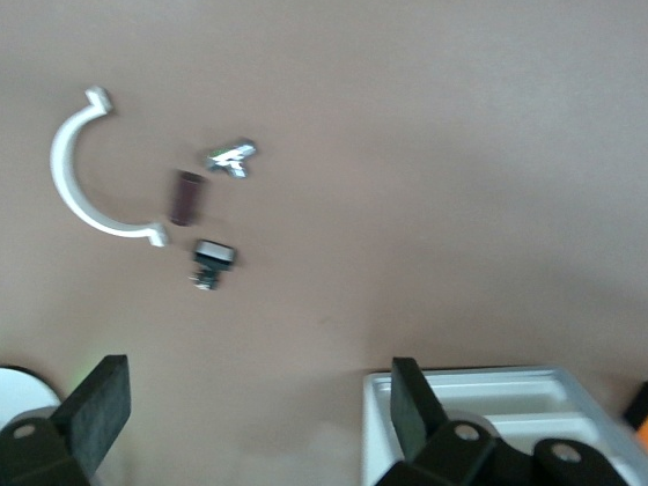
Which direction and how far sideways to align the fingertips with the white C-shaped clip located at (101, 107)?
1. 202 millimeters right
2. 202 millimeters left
2
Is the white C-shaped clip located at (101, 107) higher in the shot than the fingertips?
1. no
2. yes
2
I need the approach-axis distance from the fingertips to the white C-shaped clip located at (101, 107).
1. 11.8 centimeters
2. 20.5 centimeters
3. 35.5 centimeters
3
